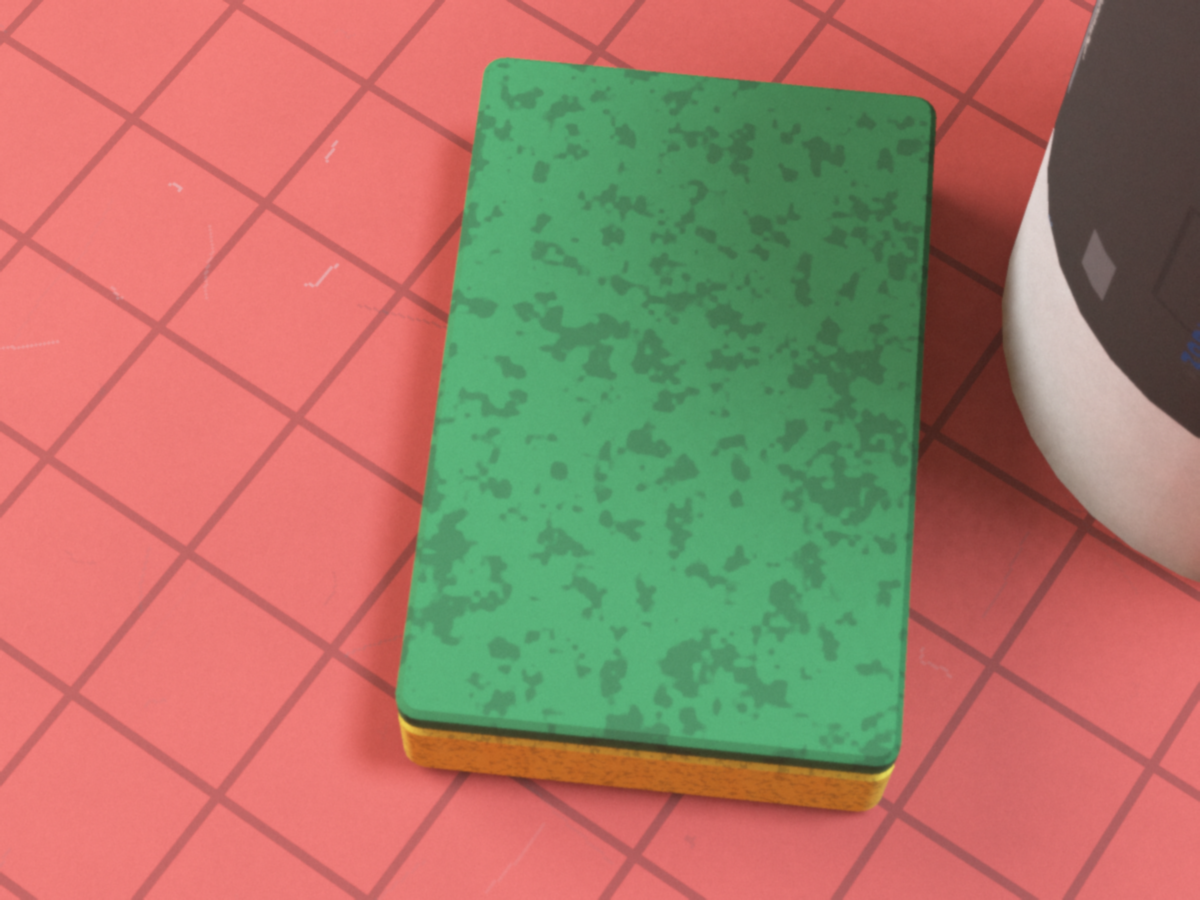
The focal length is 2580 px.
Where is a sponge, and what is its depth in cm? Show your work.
Location: (676, 438)
Endpoints: (642, 788), (710, 76)
Size in the image = sqrt((710 - 642)^2 + (788 - 76)^2) = 715 px
Actual size ≈ 10.6 cm
Depth = focal length * actual size / size in the image = 2580 * 10.6 / 715 = 38.2 cm
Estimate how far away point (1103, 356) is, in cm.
34.9
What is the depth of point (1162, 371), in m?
0.337
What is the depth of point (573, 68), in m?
0.383
